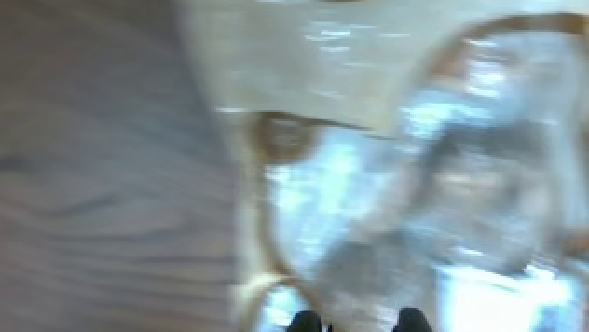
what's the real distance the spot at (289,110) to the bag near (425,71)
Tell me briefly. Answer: I'd say 1.9 in.
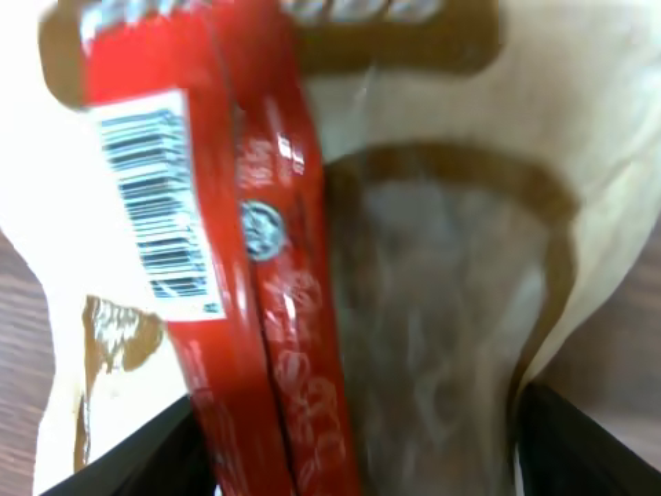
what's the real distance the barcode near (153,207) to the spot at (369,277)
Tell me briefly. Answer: I'd say 1.5 in.
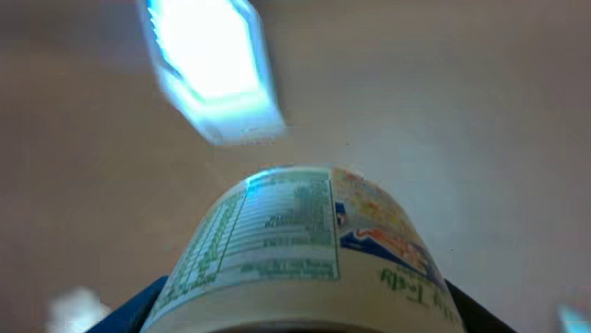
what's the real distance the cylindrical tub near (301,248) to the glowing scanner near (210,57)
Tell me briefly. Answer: I'd say 11.5 in.
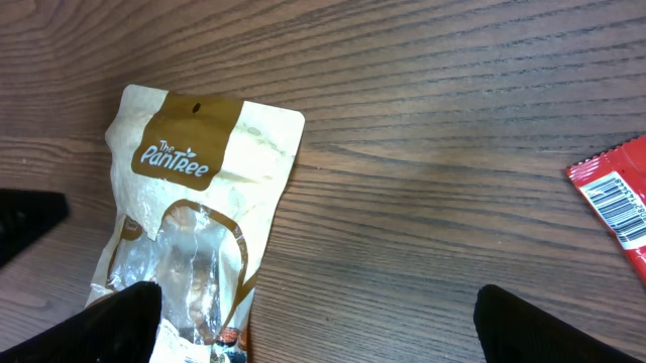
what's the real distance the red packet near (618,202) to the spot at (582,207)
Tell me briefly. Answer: I'd say 0.5 in.
